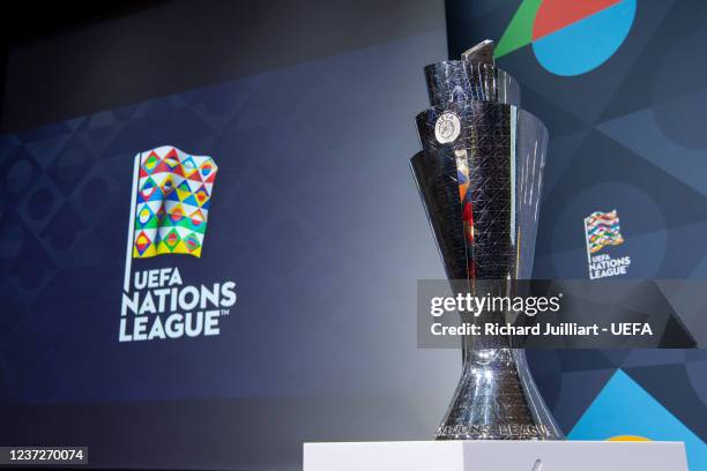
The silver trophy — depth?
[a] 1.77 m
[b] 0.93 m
a
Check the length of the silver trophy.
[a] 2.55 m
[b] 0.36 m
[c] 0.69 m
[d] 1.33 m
c
